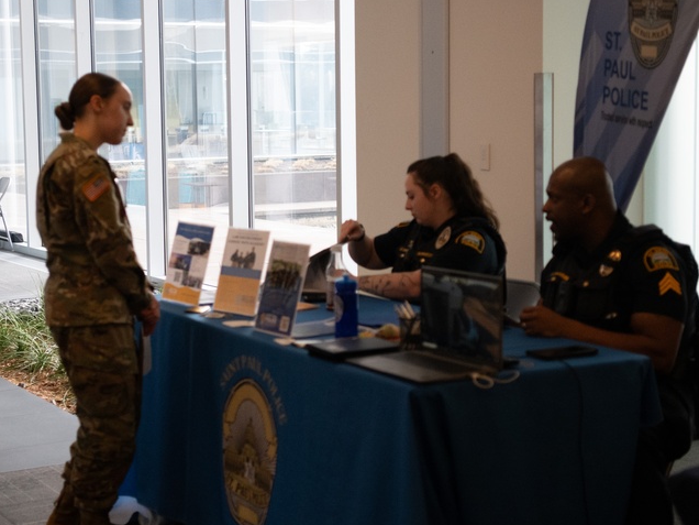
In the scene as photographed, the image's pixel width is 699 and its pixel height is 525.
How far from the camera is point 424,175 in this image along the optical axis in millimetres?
3875

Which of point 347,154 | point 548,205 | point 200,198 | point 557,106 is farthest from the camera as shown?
point 200,198

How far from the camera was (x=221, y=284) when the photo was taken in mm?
3714

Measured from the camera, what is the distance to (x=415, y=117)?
18.1 feet

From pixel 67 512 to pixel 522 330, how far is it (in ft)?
5.11

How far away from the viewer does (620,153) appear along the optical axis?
3846 millimetres

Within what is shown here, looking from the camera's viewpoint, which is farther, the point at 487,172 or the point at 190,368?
the point at 487,172

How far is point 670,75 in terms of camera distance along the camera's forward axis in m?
3.62

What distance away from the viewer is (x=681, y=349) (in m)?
3.21

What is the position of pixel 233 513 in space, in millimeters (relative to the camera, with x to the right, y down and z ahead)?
(-348, 752, 3417)

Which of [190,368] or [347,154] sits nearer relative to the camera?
[190,368]

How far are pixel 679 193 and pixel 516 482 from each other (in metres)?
2.54

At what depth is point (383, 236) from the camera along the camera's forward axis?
438 centimetres

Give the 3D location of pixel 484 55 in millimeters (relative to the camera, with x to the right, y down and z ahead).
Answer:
(602, -925, 5088)

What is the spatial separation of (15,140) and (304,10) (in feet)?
19.6

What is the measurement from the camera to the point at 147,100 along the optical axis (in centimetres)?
889

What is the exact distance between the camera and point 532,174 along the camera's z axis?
485 centimetres

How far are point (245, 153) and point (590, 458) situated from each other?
17.7 ft

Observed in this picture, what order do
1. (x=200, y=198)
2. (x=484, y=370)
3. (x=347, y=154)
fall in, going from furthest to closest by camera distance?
(x=200, y=198)
(x=347, y=154)
(x=484, y=370)

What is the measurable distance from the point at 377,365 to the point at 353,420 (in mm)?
150

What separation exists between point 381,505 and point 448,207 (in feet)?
4.56

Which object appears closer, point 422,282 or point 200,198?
point 422,282

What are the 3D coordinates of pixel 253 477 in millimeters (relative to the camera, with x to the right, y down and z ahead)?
(-279, 620, 3297)
